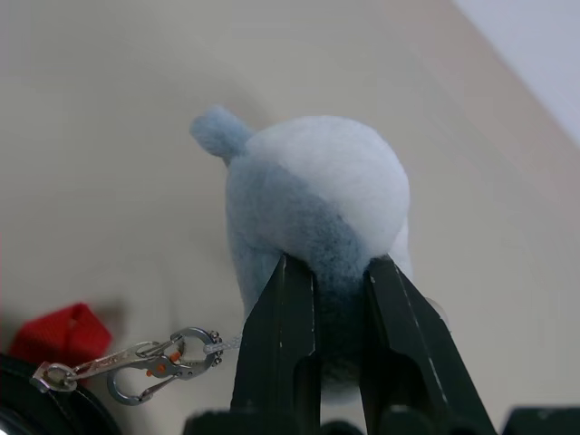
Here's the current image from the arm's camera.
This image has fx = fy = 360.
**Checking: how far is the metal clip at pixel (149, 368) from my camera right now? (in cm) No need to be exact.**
It's roughly 13 centimeters from the lens.

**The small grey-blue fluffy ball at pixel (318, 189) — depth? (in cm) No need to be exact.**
The small grey-blue fluffy ball at pixel (318, 189) sits about 8 centimeters away.

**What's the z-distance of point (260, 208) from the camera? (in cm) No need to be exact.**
It's 8 centimeters away.

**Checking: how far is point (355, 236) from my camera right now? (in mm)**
75 millimeters.

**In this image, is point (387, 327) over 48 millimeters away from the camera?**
Yes

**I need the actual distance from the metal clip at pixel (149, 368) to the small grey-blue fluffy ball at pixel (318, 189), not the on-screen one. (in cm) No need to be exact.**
Roughly 10 centimeters in a straight line.

